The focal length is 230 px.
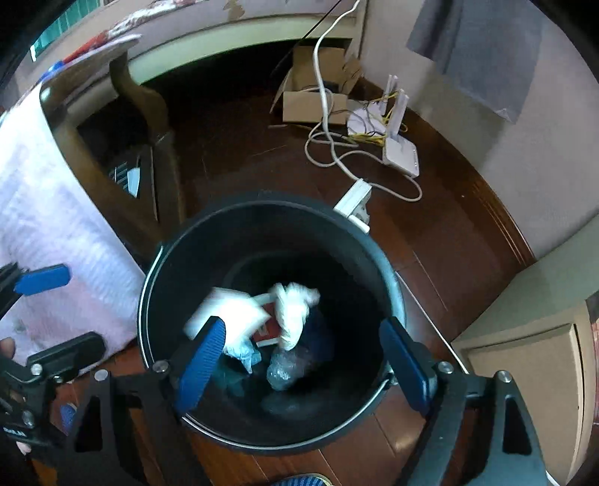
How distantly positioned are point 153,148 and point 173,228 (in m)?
0.335

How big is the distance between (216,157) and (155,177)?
19.9cm

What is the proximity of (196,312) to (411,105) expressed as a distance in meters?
0.850

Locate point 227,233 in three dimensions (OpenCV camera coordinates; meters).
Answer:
(-0.086, -0.027, 0.252)

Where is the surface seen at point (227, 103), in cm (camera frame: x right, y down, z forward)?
(-29.6, -60.8, 72.1)

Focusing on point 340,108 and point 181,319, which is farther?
point 340,108

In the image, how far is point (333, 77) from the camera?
26.46 inches

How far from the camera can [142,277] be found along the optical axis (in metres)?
0.243

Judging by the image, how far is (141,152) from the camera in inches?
19.34

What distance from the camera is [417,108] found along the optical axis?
58.2cm

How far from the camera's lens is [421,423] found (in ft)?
1.073

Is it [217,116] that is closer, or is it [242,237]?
[242,237]

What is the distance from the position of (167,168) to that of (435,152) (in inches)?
30.62

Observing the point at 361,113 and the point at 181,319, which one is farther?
the point at 361,113

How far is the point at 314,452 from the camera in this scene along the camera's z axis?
1.015 ft

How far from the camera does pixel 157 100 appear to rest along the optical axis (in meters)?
0.430

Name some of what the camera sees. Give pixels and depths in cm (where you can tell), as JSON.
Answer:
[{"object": "blurred carton", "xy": [224, 314]}, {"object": "cardboard box", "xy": [310, 100], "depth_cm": 57.4}, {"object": "pale cabinet", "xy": [524, 359]}, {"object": "wooden chair", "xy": [142, 149], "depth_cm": 49.7}, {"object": "bin", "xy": [149, 283], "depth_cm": 18.5}, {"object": "white tissue wad", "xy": [294, 314]}]

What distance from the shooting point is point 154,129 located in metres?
0.482
